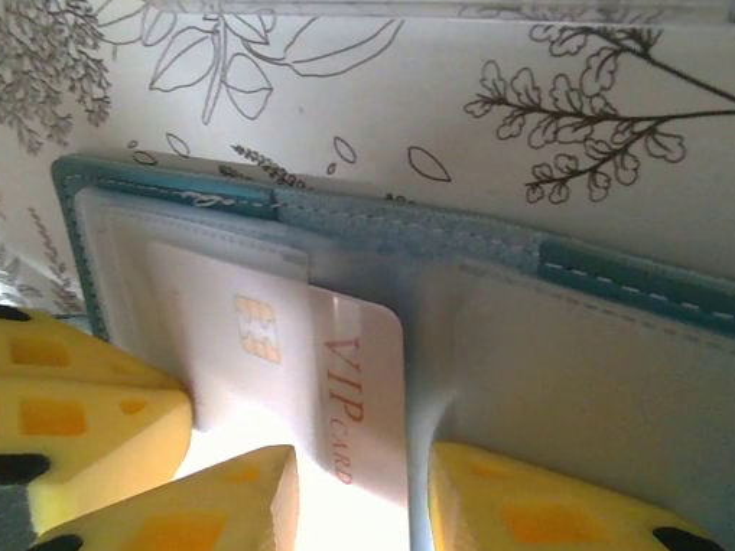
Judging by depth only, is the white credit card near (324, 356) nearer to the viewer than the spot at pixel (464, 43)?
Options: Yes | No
No

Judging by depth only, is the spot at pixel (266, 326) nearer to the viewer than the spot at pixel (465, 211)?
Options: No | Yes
No

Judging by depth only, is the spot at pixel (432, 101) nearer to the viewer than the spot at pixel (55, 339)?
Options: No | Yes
Yes

